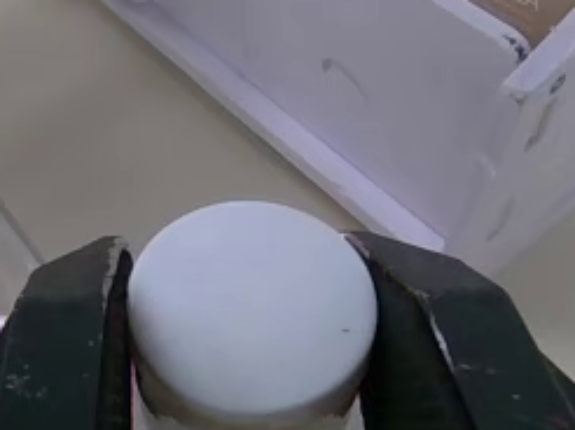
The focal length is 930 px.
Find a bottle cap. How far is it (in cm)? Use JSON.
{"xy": [251, 295], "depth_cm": 8.6}
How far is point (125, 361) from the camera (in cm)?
8.4
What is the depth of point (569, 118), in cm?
16.8
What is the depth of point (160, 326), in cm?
8.5
